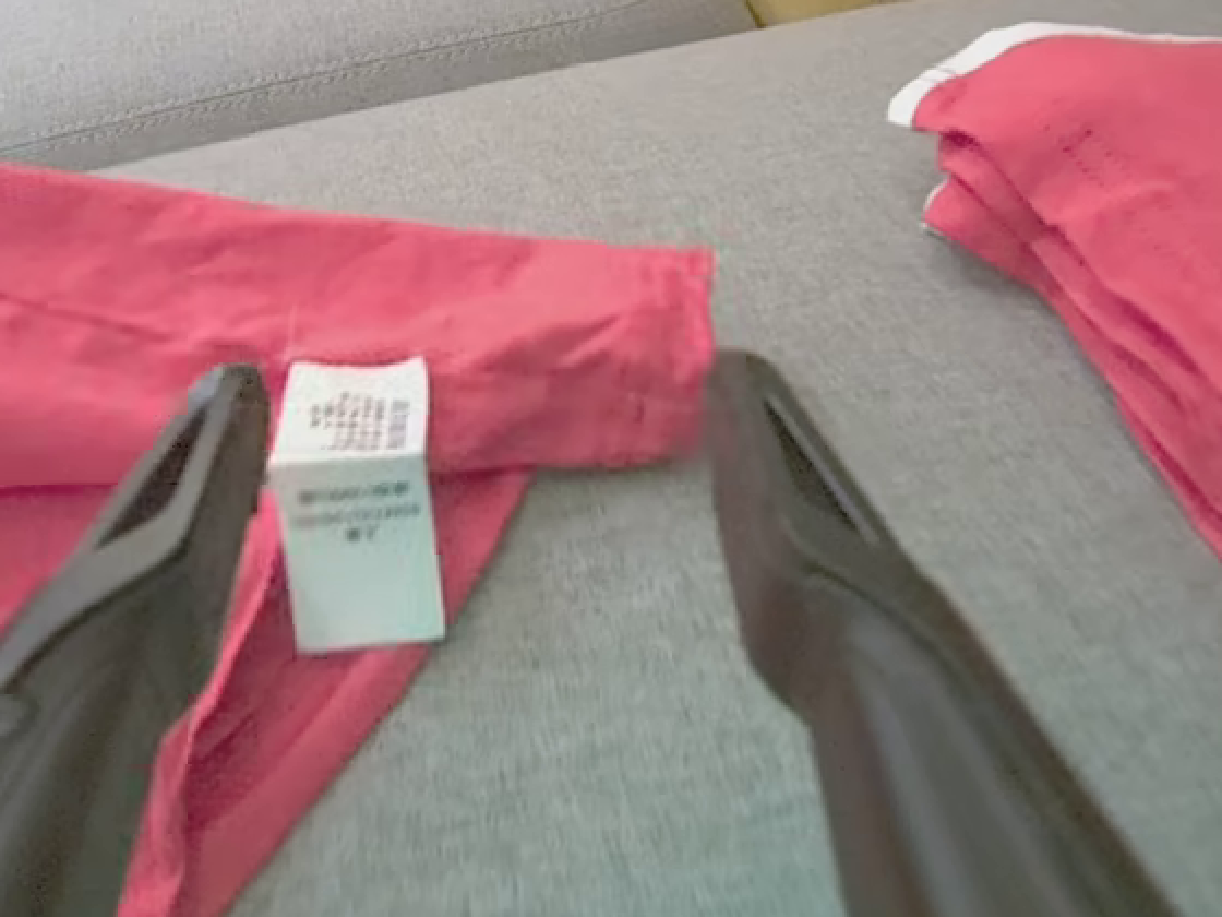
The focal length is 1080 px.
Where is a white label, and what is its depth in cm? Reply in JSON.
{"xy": [356, 496], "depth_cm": 17.3}
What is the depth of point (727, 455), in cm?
9.6
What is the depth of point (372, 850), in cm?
15.5
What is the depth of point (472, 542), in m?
0.19
